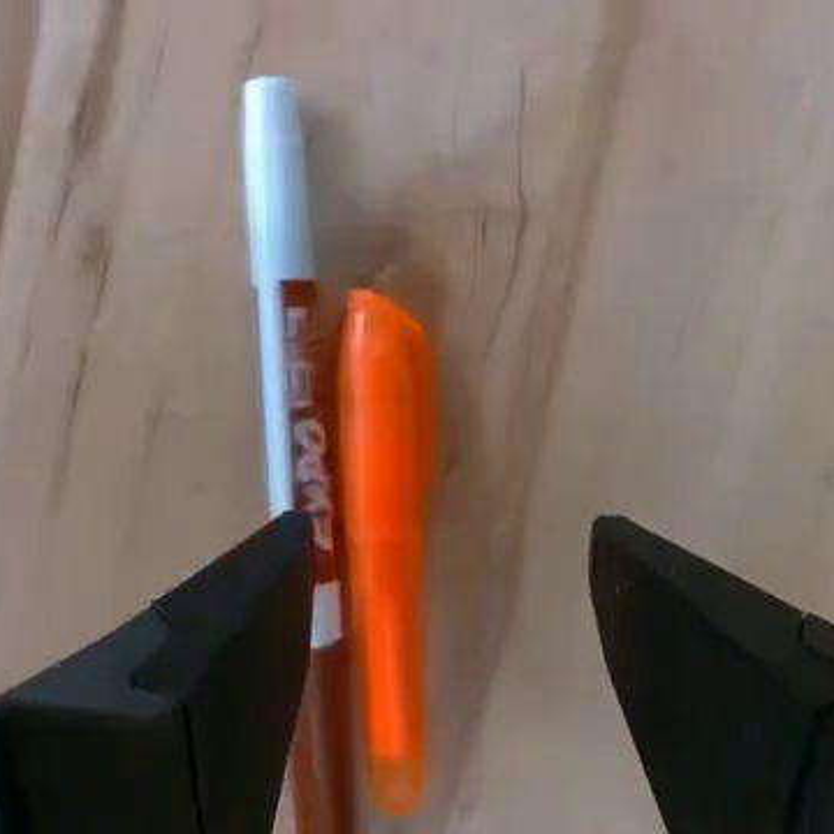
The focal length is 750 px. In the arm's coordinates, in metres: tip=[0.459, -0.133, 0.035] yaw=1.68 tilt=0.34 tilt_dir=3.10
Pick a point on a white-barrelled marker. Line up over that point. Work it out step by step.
White-barrelled marker: at (283, 302)
Spot straight below the gripper: (452, 532)
Offset right in the picture ≈ -0.028 m
Offset up in the picture ≈ 0.037 m
Picture right, in the arm's axes = (cos(yaw), sin(yaw)) = (cos(1.68), sin(1.68)) = (-0.109, 0.994)
Picture up, in the arm's axes = (-sin(yaw), cos(yaw)) = (-0.994, -0.109)
Move = offset right × picture right + offset up × picture up = -0.028 × (-0.109, 0.994) + 0.037 × (-0.994, -0.109) = (-0.034, -0.032) m
Target = tip + move = (0.459, -0.133) + (-0.034, -0.032) = (0.425, -0.165) m
Length of the move = √((-0.034)² + (-0.032)²) = 0.047 m
Lined up to begin with (within 0.02 m)? 0.047 ≥ 0.02, so no
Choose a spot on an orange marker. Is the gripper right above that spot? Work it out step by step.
Orange marker: at (390, 557)
Spot straight below the gripper: (452, 532)
Offset right in the picture ≈ -0.011 m
Offset up in the picture ≈ -0.003 m
Picture right, in the arm's axes = (cos(yaw), sin(yaw)) = (cos(1.68), sin(1.68)) = (-0.109, 0.994)
Picture up, in the arm's axes = (-sin(yaw), cos(yaw)) = (-0.994, -0.109)
Move = offset right × picture right + offset up × picture up = -0.011 × (-0.109, 0.994) + (-0.003) × (-0.994, -0.109) = (0.004, -0.011) m
Target = tip + move = (0.459, -0.133) + (0.004, -0.011) = (0.463, -0.144) m
Length of the move = √(0.004² + (-0.011)²) = 0.012 m
Lined up (within 0.02 m)? 0.012 < 0.02, so yes
